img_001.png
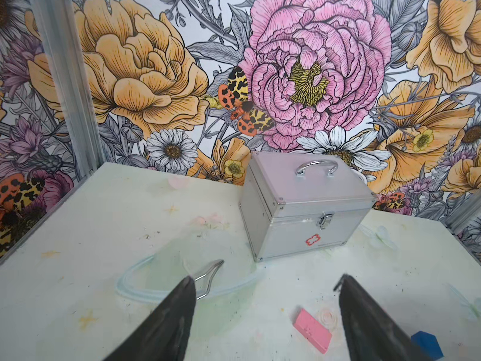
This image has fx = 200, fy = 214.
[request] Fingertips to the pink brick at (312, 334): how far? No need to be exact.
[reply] 32 centimetres.
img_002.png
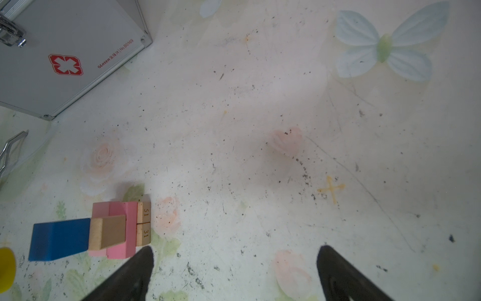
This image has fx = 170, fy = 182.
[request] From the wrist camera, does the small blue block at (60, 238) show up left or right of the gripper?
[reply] Left.
